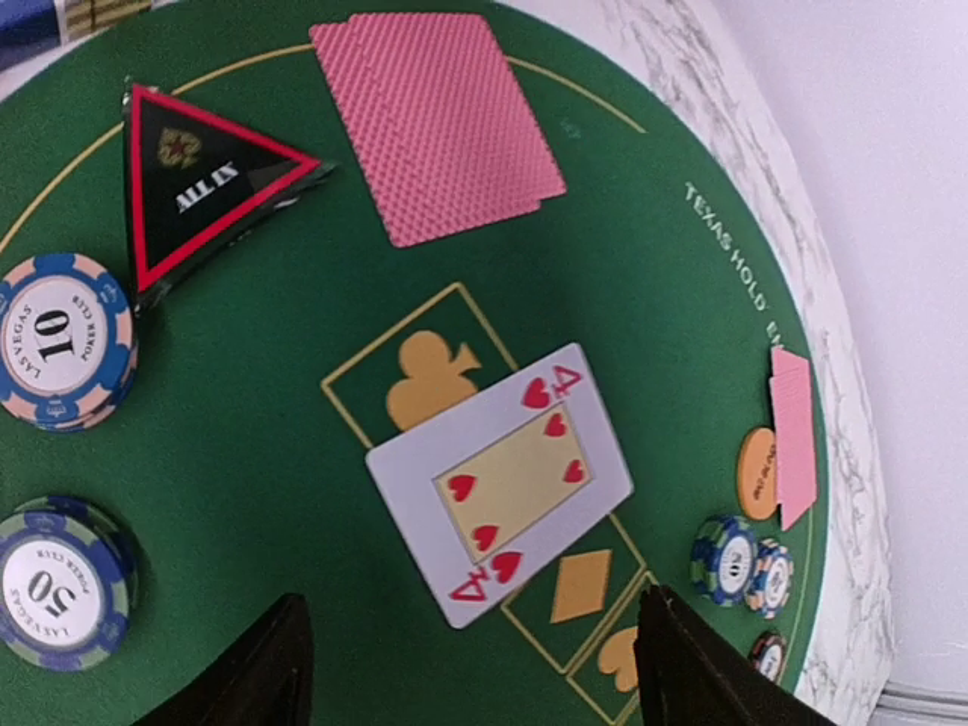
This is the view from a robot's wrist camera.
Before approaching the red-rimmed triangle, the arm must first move 70 millimeters left and 79 millimeters up.
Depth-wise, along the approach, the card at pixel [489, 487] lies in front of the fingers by 65 millimeters.
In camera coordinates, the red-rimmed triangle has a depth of 118 millimeters.
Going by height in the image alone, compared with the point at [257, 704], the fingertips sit higher.
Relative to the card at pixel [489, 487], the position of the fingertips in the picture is lower.
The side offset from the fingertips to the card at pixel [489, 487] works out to 5 millimeters right.
